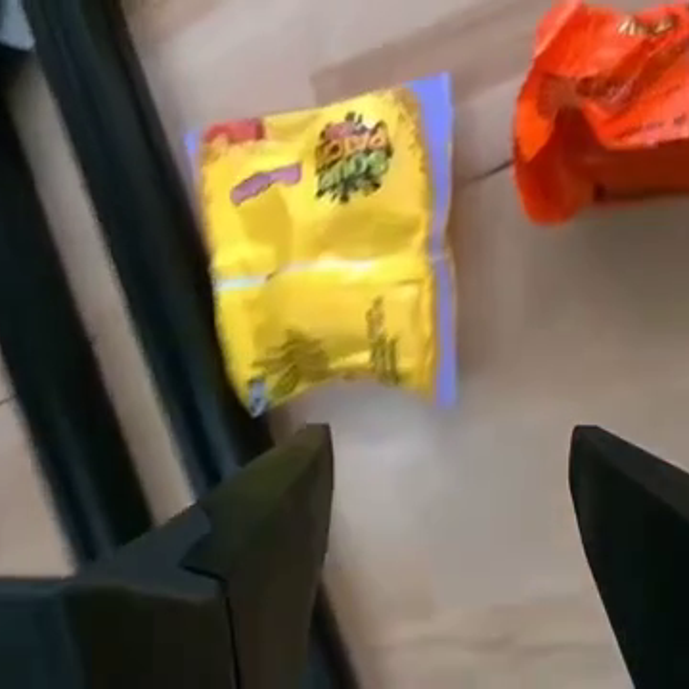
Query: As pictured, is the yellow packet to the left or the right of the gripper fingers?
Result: Left
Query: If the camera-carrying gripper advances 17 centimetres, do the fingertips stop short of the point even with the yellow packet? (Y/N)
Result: N
